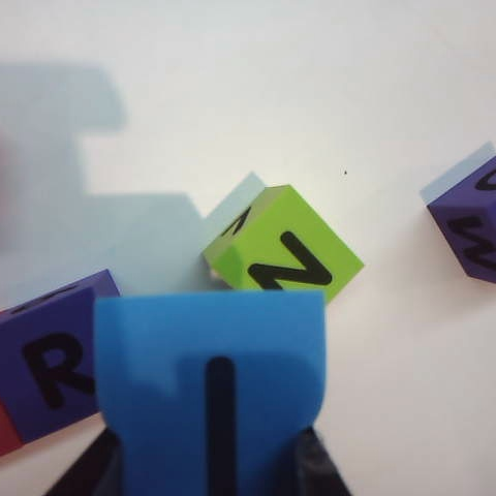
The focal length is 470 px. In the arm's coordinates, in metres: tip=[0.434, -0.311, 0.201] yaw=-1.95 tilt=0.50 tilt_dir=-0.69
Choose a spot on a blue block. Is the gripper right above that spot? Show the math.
Blue block: pixel (210, 377)
Where the gripper would land: (209, 430)
Offset right in the image ≈ 0.000 m
Offset up in the image ≈ 0.011 m
Image right, in the arm's axes = (cos(yaw), sin(yaw)) = (cos(-1.95), sin(-1.95)) = (-0.370, -0.929)
Image up, in the arm's axes = (-sin(yaw), cos(yaw)) = (0.929, -0.370)
Move = offset right · image right + offset up · image up = 0.000 · (-0.370, -0.929) + 0.011 · (0.929, -0.370) = (0.010, -0.004) m
Target = tip + move = (0.434, -0.311) + (0.010, -0.004) = (0.444, -0.315) m
Length of the move = √(0.010² + (-0.004)²) = 0.011 m
Lined up (within 0.02 m)? 0.011 < 0.02, so yes
